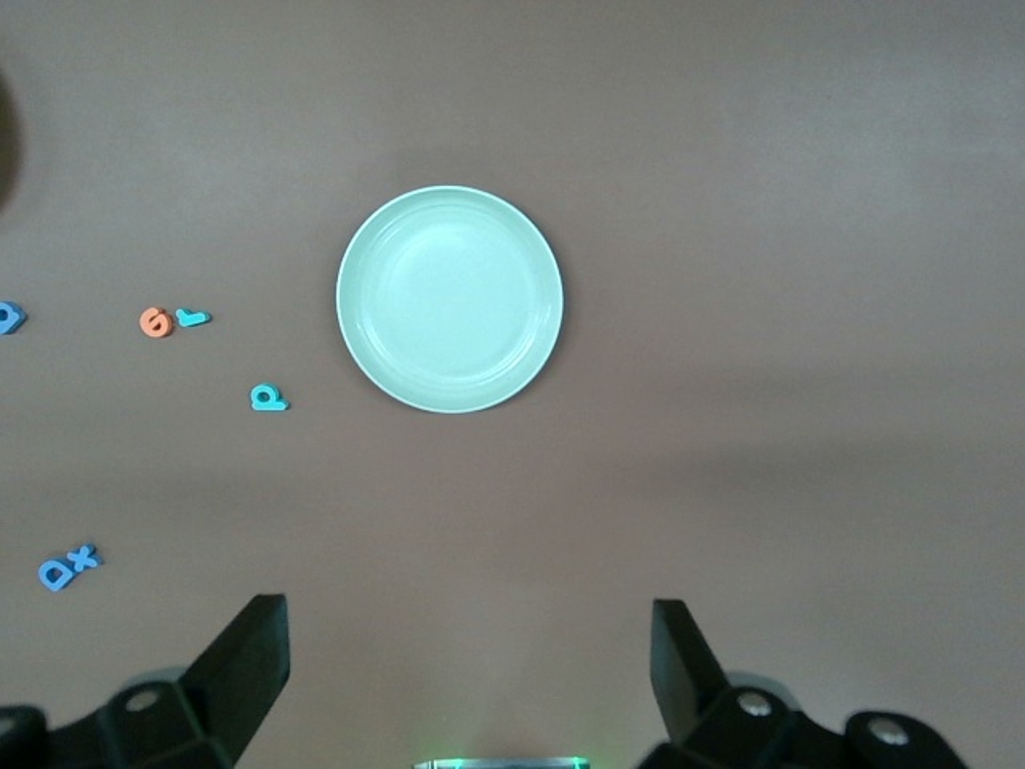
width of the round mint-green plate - 196 mm.
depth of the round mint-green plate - 560 mm.
